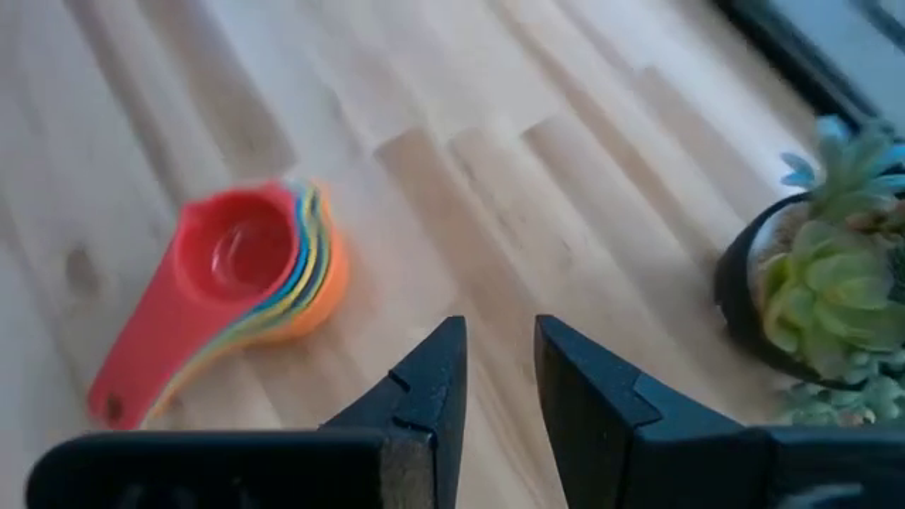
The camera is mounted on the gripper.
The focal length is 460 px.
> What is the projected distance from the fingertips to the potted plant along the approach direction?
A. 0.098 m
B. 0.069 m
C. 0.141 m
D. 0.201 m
A.
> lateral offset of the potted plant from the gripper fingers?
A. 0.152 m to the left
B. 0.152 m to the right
B.
